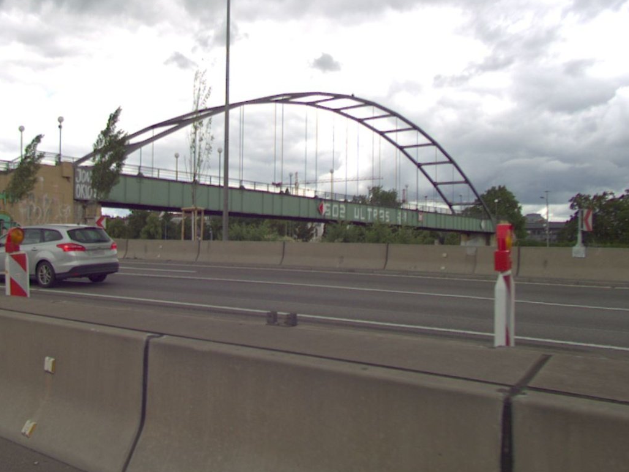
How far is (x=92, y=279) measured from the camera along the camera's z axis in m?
12.6

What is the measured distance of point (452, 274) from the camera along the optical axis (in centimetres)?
1664

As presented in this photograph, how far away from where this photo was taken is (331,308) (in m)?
10.8

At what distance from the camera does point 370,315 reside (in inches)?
385

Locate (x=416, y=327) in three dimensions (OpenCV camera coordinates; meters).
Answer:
(1.36, 1.22, 8.84)

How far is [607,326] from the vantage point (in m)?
9.10

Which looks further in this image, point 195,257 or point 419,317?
point 195,257

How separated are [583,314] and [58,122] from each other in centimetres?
3599

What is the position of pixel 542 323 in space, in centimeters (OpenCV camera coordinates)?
(313, 119, 925)

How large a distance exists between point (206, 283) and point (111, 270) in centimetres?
287

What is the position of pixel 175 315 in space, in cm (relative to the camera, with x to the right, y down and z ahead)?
(-225, 127, 971)

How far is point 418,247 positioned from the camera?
17642mm

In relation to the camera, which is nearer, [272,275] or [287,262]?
[272,275]

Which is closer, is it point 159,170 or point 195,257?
point 195,257

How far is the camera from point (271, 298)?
39.4 ft

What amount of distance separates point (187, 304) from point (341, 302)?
111 inches

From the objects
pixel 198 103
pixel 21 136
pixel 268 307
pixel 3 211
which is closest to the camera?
pixel 268 307

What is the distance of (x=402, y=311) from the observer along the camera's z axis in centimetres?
1033

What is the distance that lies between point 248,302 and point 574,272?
27.2ft

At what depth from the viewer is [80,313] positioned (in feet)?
32.4

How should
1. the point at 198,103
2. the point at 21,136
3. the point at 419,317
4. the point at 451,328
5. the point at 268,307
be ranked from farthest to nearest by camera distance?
the point at 21,136 > the point at 198,103 > the point at 268,307 > the point at 419,317 > the point at 451,328

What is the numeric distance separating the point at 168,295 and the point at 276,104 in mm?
55629

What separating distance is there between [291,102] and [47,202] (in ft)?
111
